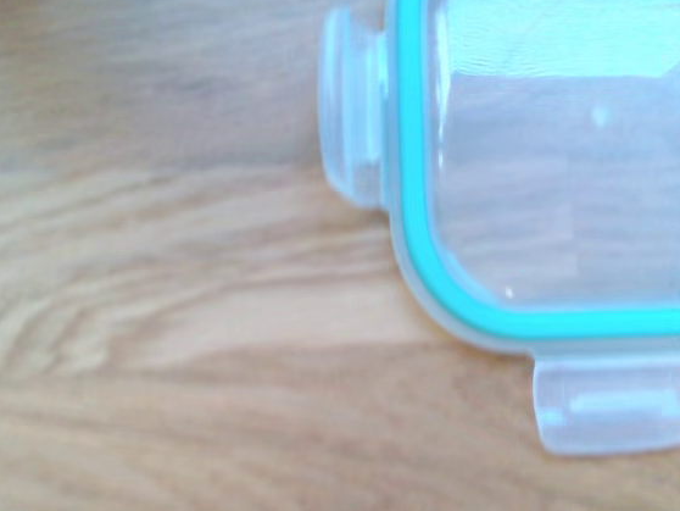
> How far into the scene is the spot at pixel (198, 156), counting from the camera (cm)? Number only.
21.2
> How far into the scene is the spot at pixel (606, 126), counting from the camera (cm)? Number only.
22.9
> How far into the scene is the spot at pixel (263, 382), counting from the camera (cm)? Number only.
20.5
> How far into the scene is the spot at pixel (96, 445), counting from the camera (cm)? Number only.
19.6
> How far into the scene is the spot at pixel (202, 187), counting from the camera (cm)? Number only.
21.0
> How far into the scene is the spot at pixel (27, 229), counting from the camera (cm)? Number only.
20.2
